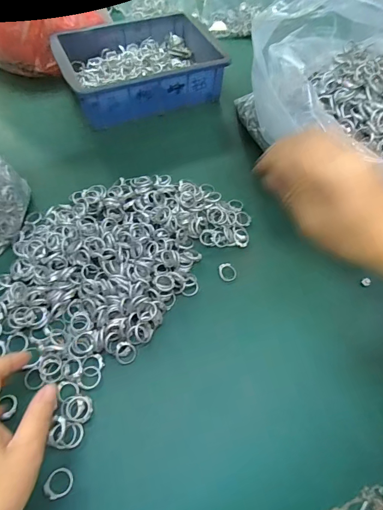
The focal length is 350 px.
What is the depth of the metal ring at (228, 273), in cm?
40.2
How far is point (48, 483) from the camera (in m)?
0.28
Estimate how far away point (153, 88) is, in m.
0.54
